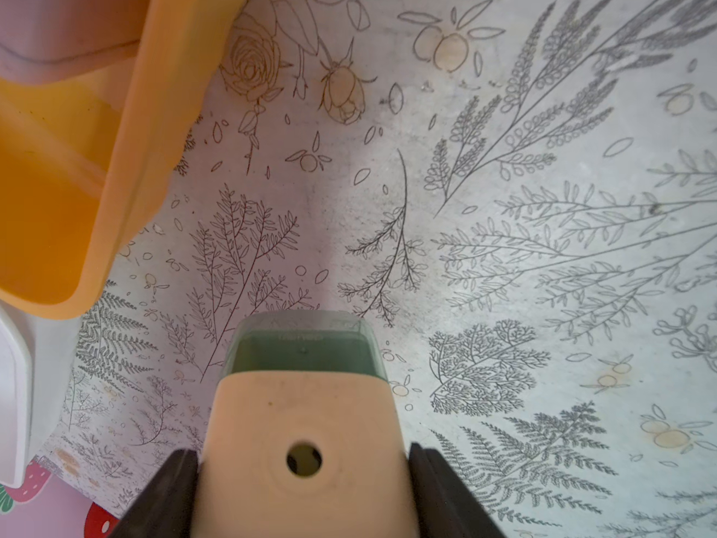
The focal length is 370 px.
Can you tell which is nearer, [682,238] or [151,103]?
[151,103]

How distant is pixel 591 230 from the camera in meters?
0.15

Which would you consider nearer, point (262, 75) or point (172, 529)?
point (172, 529)

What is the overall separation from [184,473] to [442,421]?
0.18 meters

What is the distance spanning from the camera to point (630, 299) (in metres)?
0.17

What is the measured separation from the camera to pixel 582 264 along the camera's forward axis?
0.16 meters

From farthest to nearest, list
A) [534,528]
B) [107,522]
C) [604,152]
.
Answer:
[107,522], [534,528], [604,152]

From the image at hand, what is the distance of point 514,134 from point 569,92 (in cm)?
1.8

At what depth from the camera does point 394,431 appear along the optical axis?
10.9cm

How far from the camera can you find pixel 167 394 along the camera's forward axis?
29.2 cm

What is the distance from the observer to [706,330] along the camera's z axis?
0.17 metres

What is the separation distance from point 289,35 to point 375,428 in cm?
12.8

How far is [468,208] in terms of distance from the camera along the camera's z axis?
0.513 ft

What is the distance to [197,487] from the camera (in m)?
0.09

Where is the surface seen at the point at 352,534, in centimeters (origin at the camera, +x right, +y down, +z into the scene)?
(-0.2, 5.8, 8.8)

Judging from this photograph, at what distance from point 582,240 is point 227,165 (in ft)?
0.49

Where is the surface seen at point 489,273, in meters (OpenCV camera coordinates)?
(0.054, 0.002, 0.170)

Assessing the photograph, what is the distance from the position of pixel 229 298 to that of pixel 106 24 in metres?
0.15

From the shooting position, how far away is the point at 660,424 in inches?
7.74

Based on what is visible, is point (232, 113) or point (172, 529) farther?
point (232, 113)

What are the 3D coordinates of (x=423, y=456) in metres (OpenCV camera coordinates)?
(0.015, 0.042, 0.093)

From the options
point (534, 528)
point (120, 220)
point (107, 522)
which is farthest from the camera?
point (107, 522)

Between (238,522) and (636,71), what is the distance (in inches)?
6.35
